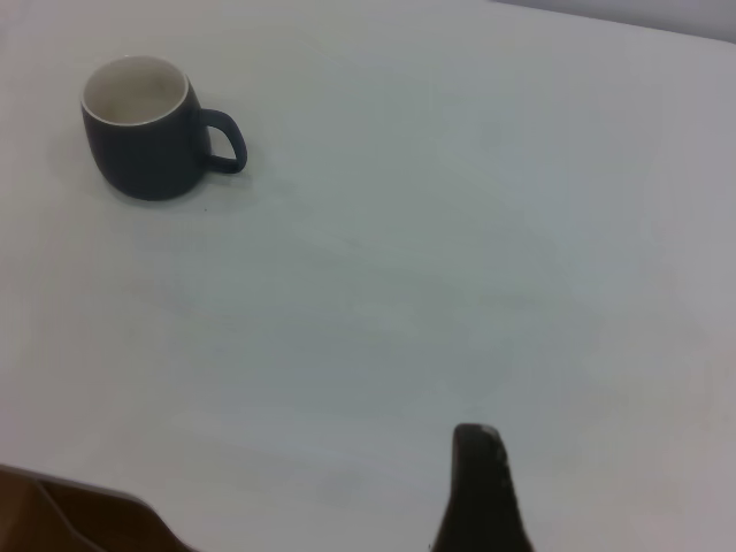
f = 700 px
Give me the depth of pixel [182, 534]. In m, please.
That's 0.450 m.
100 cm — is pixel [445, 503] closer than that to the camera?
yes
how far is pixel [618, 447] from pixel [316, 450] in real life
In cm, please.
Roughly 20.6 cm in a straight line.
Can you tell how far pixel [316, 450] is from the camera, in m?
The depth is 0.479 m.
